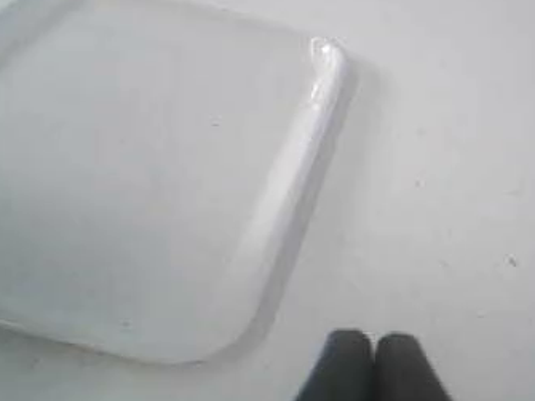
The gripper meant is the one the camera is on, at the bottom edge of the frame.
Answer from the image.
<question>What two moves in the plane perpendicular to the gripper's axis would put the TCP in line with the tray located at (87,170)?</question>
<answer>13.1 centimeters to the left, 5.2 centimeters down</answer>
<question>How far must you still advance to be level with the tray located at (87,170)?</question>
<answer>25.0 centimeters</answer>
